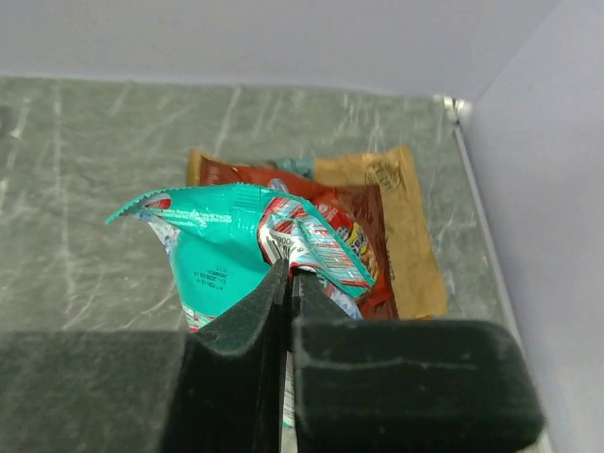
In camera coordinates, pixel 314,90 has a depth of 56.4 cm.
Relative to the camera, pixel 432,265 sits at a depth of 45.5 cm.
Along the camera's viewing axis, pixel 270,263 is 15.2 cm out.
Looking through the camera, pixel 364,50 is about 50.6 cm away.
